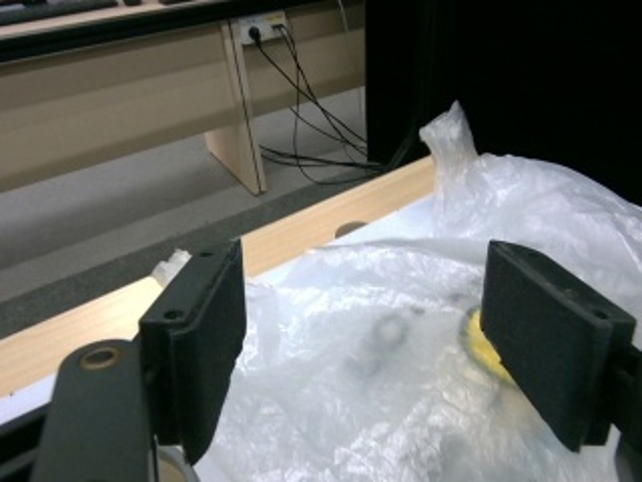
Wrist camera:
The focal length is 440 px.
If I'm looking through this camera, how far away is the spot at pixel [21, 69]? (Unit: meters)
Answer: 1.23 m
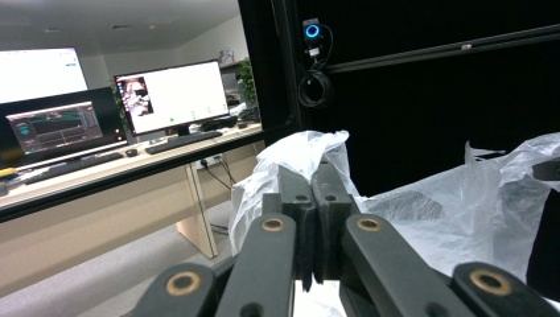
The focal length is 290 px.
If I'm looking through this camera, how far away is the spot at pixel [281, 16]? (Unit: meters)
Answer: 1.32 m
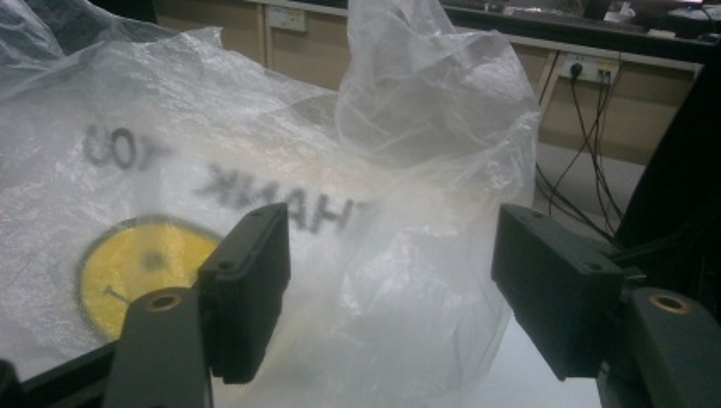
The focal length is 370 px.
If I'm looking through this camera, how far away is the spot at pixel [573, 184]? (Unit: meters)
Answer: 1.79 m
